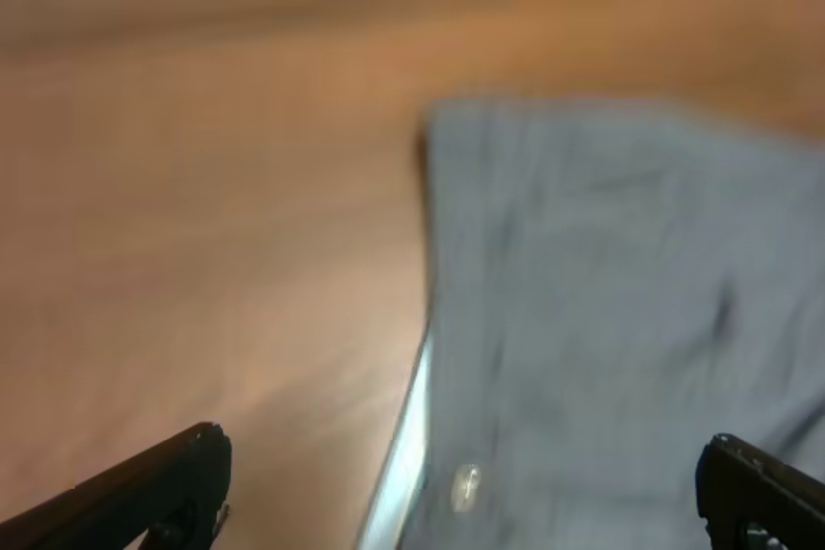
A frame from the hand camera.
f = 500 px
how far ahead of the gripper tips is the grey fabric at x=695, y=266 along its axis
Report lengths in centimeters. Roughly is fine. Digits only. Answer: 27
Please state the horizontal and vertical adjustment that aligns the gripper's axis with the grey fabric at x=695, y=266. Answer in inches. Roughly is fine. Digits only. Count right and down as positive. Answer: [7, 3]
